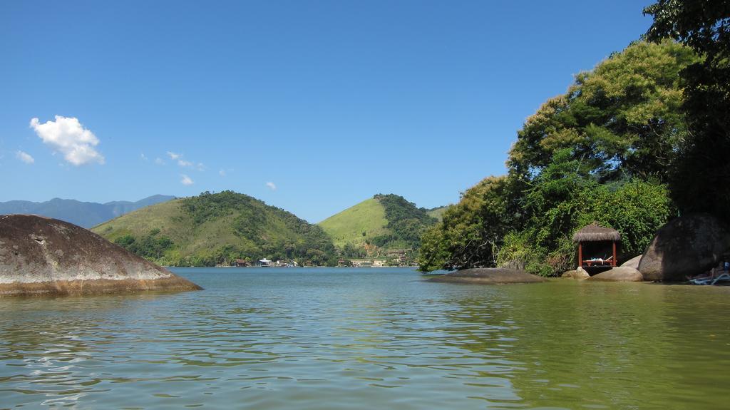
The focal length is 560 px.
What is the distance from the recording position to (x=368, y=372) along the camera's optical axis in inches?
277

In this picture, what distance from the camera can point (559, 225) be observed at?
134 ft

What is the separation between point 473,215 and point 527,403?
47658 mm

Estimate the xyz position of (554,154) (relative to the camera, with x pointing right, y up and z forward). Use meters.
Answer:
(14.17, 3.79, 41.62)

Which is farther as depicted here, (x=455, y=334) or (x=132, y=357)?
(x=455, y=334)

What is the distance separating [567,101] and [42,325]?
43.0m

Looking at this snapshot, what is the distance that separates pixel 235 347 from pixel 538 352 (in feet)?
15.8

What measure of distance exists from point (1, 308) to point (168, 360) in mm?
11181

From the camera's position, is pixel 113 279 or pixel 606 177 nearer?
pixel 113 279

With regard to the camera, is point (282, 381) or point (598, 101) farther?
point (598, 101)

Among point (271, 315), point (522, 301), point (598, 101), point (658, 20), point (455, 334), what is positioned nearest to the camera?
point (455, 334)

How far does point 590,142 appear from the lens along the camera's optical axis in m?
42.5

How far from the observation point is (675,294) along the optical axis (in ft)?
66.2

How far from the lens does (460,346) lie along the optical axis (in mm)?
9117

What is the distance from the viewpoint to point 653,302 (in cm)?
1669

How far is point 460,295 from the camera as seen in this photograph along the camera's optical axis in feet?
73.8

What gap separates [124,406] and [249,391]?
1.25 m

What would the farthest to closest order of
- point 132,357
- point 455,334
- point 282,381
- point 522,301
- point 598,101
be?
1. point 598,101
2. point 522,301
3. point 455,334
4. point 132,357
5. point 282,381

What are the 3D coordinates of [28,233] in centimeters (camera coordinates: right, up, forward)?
(-1253, -106, 2073)

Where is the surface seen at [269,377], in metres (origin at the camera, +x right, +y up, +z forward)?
(-1.16, -2.09, 6.73)

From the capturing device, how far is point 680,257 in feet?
94.5

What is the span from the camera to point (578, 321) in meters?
12.2

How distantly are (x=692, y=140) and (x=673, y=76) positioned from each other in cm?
1296
